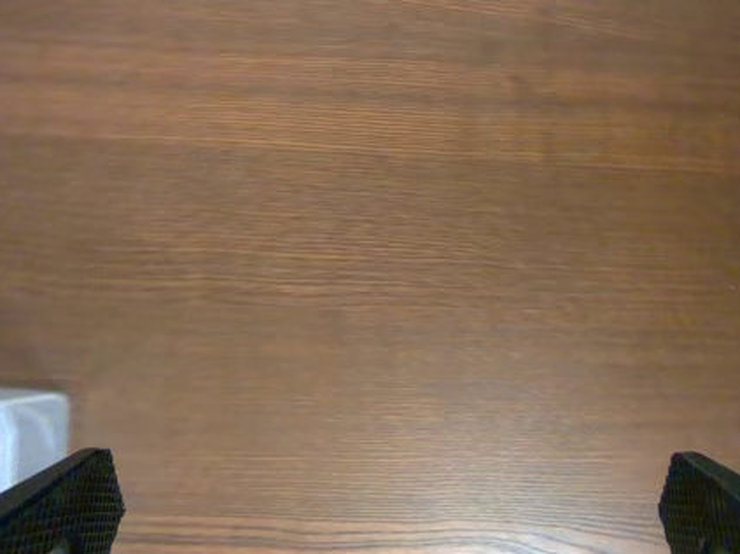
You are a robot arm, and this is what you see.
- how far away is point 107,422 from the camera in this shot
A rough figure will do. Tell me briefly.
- Looking through the camera, point 107,422 is about 361 mm away.
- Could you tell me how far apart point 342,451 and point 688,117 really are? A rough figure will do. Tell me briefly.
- Point 688,117 lies at a distance from point 342,451 of about 350 mm.
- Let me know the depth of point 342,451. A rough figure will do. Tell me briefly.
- The z-distance from the camera to point 342,451 is 375 mm.
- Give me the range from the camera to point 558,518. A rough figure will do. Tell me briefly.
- Measured from the camera, point 558,518 is 387 mm away.
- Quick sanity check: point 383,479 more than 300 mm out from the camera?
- Yes.
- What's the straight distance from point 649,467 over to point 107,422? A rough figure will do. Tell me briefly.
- The vector from point 649,467 to point 107,422 has a length of 368 mm.
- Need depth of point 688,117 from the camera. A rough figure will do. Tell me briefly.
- From the viewpoint of this photo, point 688,117 is 416 mm away.
